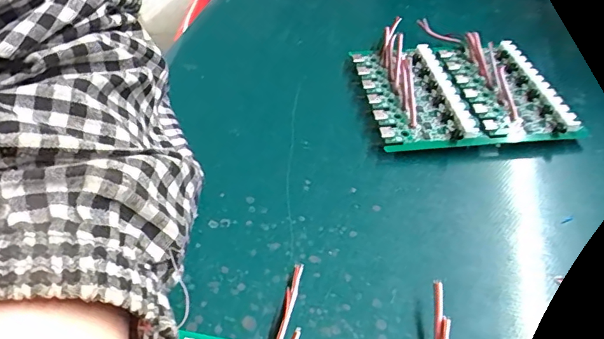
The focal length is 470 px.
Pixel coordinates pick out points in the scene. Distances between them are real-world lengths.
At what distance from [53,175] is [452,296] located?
169 mm

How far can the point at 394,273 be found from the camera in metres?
0.220

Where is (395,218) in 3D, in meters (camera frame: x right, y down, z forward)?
(0.048, 0.025, 0.243)

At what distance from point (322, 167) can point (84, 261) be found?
0.148 metres

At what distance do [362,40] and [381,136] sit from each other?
0.113m

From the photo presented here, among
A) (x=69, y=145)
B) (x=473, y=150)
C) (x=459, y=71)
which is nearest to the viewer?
(x=69, y=145)

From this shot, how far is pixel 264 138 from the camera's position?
11.43 inches

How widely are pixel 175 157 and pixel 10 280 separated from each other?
8.4 centimetres

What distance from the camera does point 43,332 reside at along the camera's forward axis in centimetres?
13.6

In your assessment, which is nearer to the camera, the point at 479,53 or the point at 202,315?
the point at 202,315

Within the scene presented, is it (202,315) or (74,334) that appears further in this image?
(202,315)

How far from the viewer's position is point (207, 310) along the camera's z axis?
0.206 m

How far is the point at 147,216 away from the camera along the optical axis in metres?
0.179

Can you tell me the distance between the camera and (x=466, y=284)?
0.702 feet

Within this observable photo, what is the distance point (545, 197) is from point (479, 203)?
0.036 metres

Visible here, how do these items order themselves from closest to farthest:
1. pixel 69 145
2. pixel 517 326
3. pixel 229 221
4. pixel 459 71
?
pixel 69 145 < pixel 517 326 < pixel 229 221 < pixel 459 71

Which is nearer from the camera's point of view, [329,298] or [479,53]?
[329,298]

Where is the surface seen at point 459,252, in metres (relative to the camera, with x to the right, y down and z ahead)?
(0.076, 0.040, 0.226)

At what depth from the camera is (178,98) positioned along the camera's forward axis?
0.315 metres

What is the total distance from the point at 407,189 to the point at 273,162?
0.077 meters

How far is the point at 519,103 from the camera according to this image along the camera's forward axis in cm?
29.4

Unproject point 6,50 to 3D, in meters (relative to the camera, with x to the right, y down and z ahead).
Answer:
(-0.121, -0.049, 0.193)

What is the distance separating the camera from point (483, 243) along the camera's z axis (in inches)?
9.06
